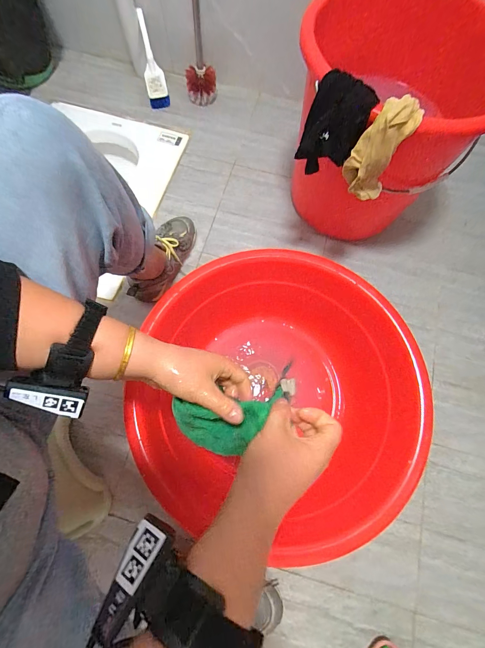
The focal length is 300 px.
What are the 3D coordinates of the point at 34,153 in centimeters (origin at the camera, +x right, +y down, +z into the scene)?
(-17.9, -14.7, 25.6)

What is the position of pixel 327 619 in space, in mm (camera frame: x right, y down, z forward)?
(146, 511, 515)

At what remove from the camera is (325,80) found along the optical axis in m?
0.434

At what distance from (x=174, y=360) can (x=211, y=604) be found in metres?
0.192

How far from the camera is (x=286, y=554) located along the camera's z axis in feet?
1.304

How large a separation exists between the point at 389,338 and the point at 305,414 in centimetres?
29.7

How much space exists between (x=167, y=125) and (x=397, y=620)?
1.214m

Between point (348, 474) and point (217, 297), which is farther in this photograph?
point (217, 297)

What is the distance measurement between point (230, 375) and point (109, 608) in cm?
20.7

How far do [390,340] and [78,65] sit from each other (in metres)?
1.124

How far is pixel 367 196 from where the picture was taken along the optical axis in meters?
0.513

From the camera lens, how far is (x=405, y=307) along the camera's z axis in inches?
27.55

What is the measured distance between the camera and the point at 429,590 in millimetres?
527

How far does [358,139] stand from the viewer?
0.454m

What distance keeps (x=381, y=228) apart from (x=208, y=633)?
76.9cm

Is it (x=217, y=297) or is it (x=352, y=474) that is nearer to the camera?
(x=352, y=474)

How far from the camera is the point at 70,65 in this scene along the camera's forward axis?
2.811ft

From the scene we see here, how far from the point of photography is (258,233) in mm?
760

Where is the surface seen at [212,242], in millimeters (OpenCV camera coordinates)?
(-74, -203, 740)

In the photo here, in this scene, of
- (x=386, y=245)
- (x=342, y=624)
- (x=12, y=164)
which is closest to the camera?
(x=12, y=164)

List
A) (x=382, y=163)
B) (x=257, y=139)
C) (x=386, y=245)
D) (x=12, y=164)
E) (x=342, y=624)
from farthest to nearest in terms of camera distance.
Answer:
(x=257, y=139)
(x=386, y=245)
(x=342, y=624)
(x=382, y=163)
(x=12, y=164)

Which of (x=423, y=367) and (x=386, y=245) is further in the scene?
(x=386, y=245)

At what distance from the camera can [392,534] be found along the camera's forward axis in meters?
0.558
